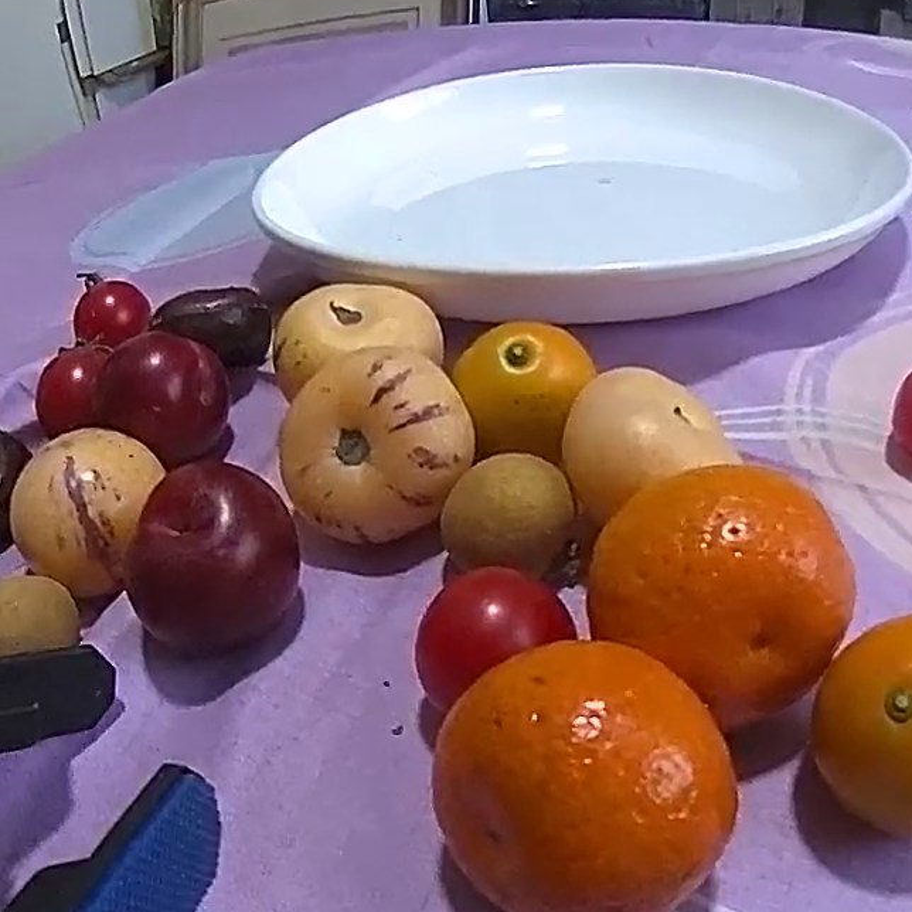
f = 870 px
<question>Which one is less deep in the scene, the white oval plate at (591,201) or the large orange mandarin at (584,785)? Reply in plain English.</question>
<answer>Comparing how far the white oval plate at (591,201) and the large orange mandarin at (584,785) are from the camera, the nearer is the large orange mandarin.</answer>
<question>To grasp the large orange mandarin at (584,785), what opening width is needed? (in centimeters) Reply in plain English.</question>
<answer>To fit around the large orange mandarin at (584,785), the fingers should spread 4.3 centimeters.</answer>
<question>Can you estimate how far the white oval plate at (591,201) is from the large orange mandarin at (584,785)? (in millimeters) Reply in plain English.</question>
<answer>Going straight from the large orange mandarin at (584,785) to the white oval plate at (591,201) covers 280 millimeters.</answer>
